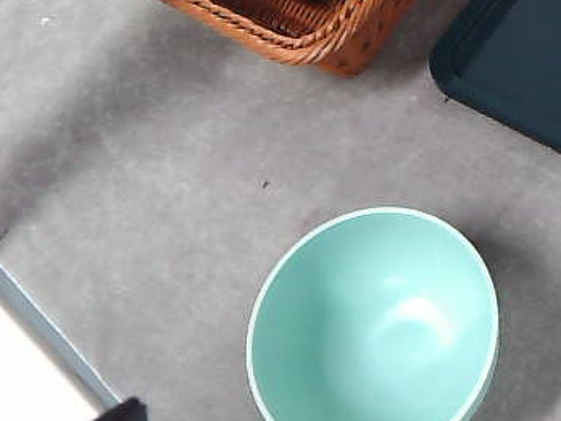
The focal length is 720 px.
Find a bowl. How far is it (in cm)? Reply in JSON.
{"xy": [374, 328], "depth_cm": 37.9}
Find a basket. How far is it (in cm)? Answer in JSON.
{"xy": [337, 36], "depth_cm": 39.3}
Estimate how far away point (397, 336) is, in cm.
37.3
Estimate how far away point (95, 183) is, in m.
0.502
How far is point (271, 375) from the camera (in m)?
0.348
